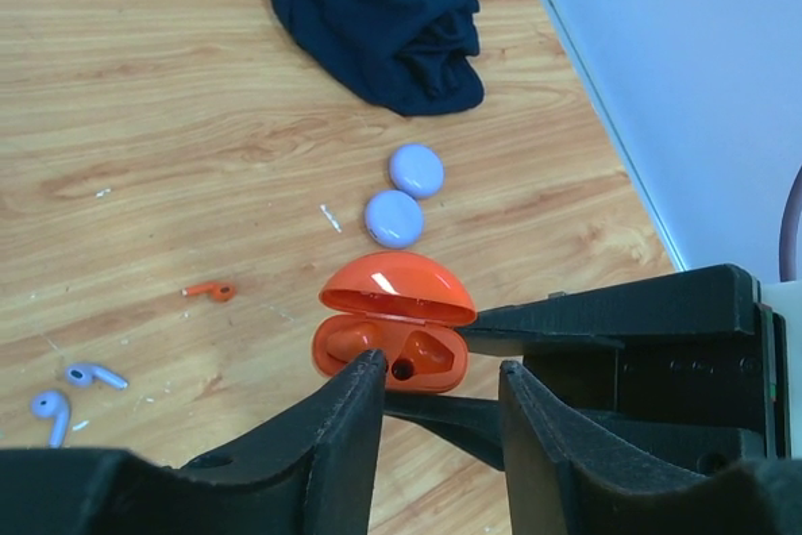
**Question:** pointing line of jaws within 1.5 inches of the dark blue cloth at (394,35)
**Answer:** nope

**Question:** To grab the orange-red earbud at (358,338), do I steer left or right?
**Answer:** left

**Question:** Find the distance between the orange-red charging case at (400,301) and the camera. Report lengths in inches.
**Answer:** roughly 6.1 inches

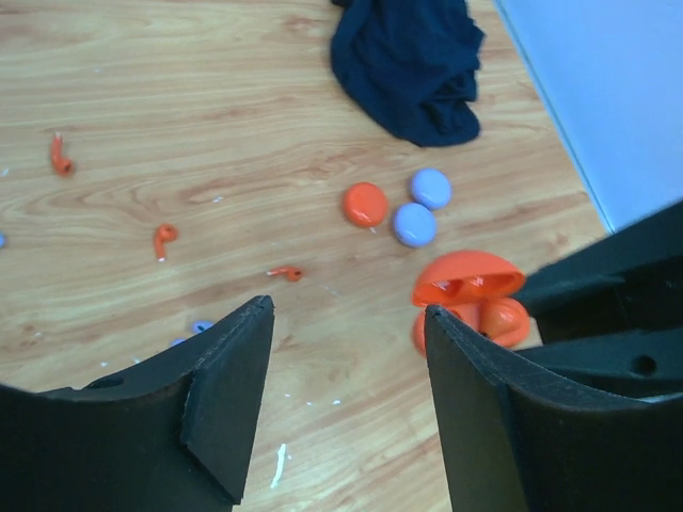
**Question:** pointing line of jaws within 1.2 inches of the orange charging case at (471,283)
**Answer:** nope

**Question:** To grab the orange earbud at (167,234), do I steer left or right?
**Answer:** left

**Question:** Find the distance between the orange earbud at (167,234) and the camera. Report lengths in inches.
**Answer:** roughly 14.0 inches

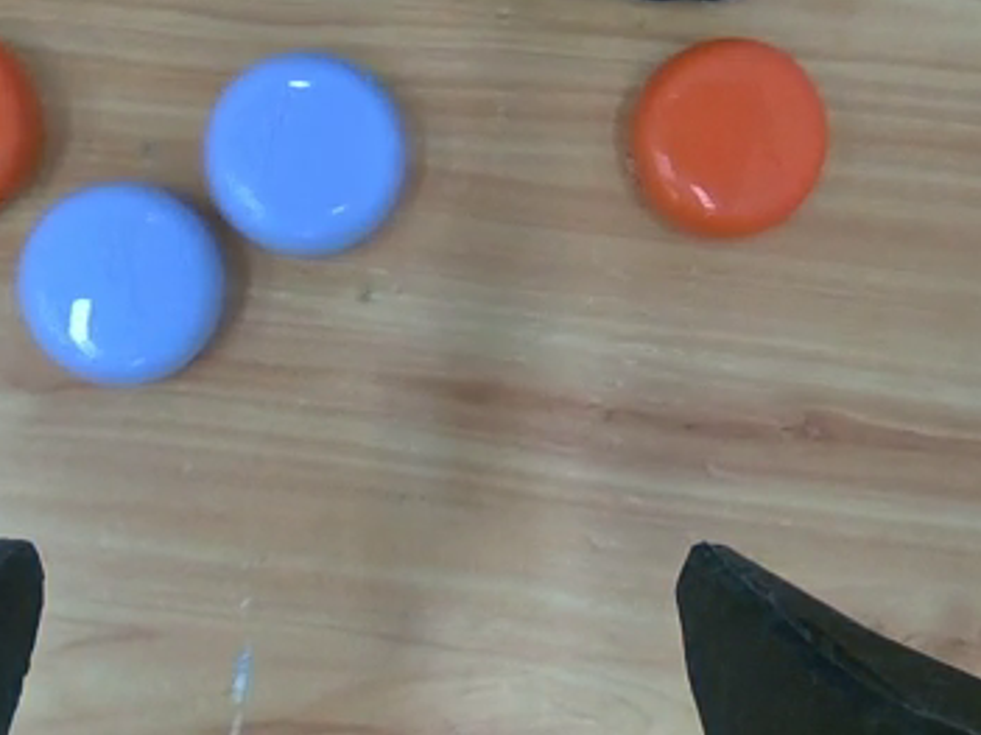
**Question:** pointing line of jaws within 2 inches of the orange-red puck at (730,118)
**Answer:** nope

**Question:** Find the distance between the orange-red puck at (730,118) and the camera. Report lengths in inches.
**Answer:** roughly 10.4 inches

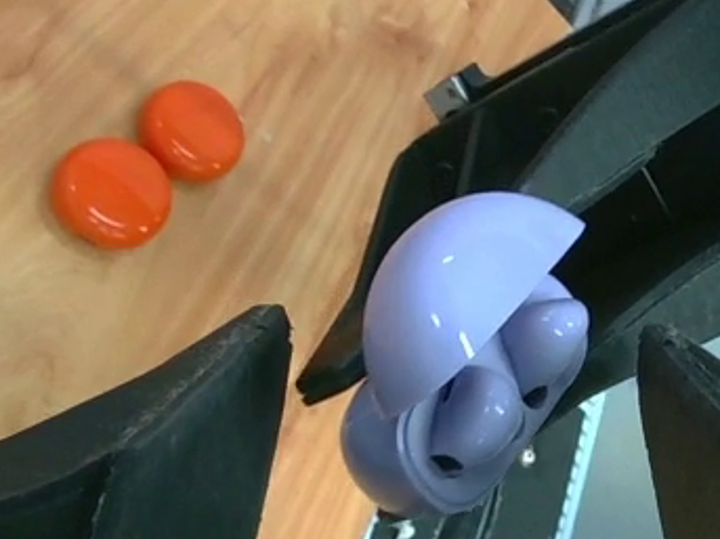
**Question:** Find the distance between the lilac earbud at (473,332) and the camera. Report lengths in inches.
**Answer:** roughly 4.4 inches

